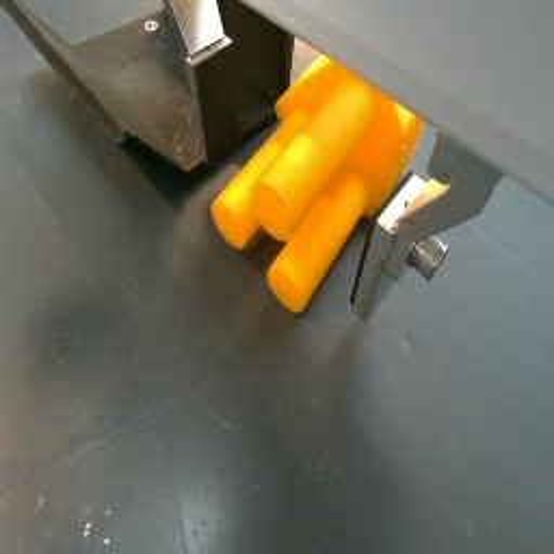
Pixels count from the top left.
> How far from the camera would you say the spot at pixel (96,392) is? (in millimeters) Answer in JSON.
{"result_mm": 123}
> Need depth of the spot at pixel (152,312) from the camera. (in millimeters) Answer in JSON.
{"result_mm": 140}
> Where along the depth axis is the spot at pixel (334,323), counting from the camera? (in millimeters) Answer in JSON.
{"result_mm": 145}
> i need the depth for the spot at pixel (420,462)
(in millimeters) Answer in JSON.
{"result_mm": 122}
> Distance of the spot at pixel (206,269) from the lens? (in millimeters) Answer in JSON.
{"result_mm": 152}
> How far from the camera would you say the spot at pixel (312,379) is? (in millimeters) Answer in JSON.
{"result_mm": 133}
> Compute the norm of the vector from the spot at pixel (152,312) to the spot at pixel (172,295). (in millimeters) Answer in JSON.
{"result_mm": 10}
